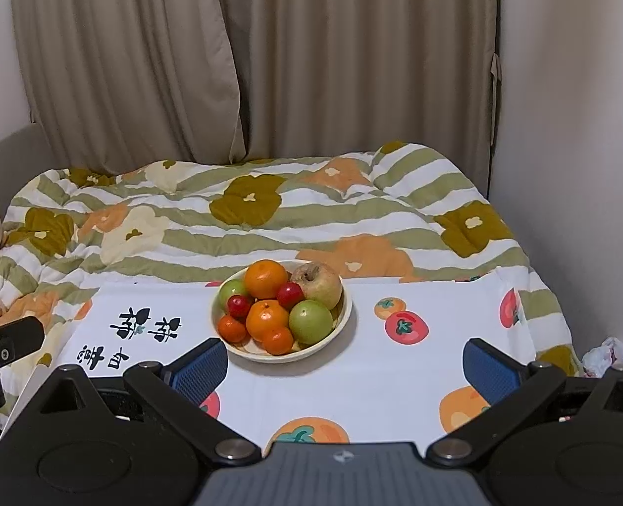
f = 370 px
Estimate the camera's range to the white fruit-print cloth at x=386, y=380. 41.8 centimeters
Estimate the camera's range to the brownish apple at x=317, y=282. 48.0 centimeters
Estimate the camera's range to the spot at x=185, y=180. 135.8 centimeters
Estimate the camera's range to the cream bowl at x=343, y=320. 46.1 centimeters
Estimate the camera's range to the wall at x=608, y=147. 67.1 centimeters
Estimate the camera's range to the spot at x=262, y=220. 108.4 centimeters
